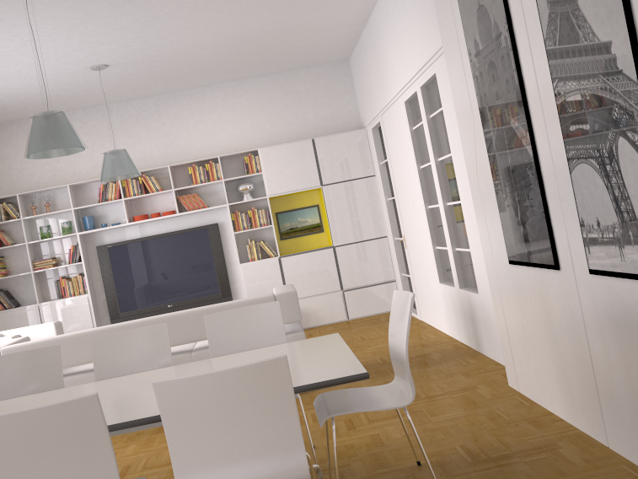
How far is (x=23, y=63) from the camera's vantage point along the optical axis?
24.4ft

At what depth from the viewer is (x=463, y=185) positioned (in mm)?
5946

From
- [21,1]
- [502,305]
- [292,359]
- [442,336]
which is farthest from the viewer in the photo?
[442,336]

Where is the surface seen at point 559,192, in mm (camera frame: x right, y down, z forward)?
(1180, -230, 3699)

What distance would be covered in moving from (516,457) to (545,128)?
1.65 metres

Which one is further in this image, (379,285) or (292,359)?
(379,285)

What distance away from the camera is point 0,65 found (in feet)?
24.1

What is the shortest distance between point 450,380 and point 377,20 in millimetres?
4094

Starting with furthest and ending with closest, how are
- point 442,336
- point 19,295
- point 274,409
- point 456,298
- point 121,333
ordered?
point 19,295
point 442,336
point 456,298
point 121,333
point 274,409

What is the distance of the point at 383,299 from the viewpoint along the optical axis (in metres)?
10.0

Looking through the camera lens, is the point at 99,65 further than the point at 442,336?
Yes

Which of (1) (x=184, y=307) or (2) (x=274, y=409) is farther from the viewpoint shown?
(1) (x=184, y=307)

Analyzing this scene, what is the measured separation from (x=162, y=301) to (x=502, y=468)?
276 inches

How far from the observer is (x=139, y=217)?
985cm

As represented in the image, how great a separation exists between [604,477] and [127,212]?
7.68 metres

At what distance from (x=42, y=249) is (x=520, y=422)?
296 inches

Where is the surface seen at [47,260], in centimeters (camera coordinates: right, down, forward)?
(-358, 27, 977)

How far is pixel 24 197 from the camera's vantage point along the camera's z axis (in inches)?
391

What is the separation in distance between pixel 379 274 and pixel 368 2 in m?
3.74

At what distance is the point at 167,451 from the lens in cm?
518

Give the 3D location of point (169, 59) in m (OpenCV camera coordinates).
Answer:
(-1.70, -2.05, 8.42)

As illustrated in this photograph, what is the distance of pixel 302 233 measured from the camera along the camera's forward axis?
10239 mm

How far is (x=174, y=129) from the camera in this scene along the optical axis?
1019 cm
